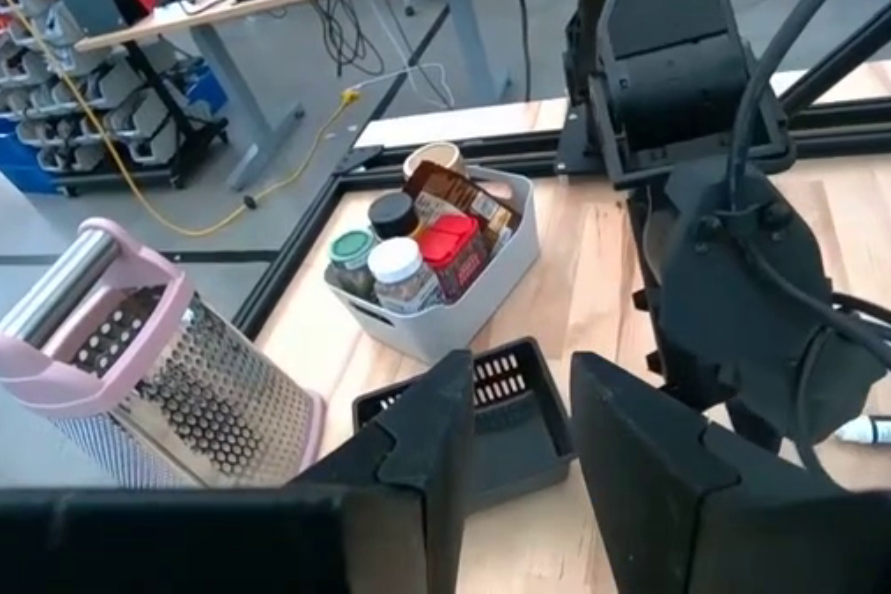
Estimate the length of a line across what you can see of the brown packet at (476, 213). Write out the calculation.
Real size ≈ 11.4 cm
Edge pixels: (408, 185), (515, 230)
Apparent size = sqrt((515 - 408)^2 + (230 - 185)^2) = 116 px
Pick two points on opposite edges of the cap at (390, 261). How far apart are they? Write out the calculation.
Real size ≈ 4.3 cm
Edge pixels: (372, 271), (418, 248)
Apparent size = sqrt((418 - 372)^2 + (271 - 248)^2) = 51 px
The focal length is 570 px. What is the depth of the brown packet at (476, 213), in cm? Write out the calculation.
Distance = focal length * real size / apparent size = 570 * 11.4 / 116 = 56.0 cm
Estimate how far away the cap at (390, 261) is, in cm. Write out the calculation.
Distance = focal length * real size / apparent size = 570 * 4.3 / 51 = 48.1 cm
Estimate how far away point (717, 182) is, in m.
0.222
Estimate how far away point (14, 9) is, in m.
2.290
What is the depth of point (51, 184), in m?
3.112
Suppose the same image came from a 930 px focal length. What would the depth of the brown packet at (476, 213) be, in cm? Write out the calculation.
Distance = focal length * real size / apparent size = 930 * 11.4 / 116 = 91.4 cm
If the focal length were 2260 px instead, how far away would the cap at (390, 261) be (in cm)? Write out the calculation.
Distance = focal length * real size / apparent size = 2260 * 4.3 / 51 = 190.5 cm
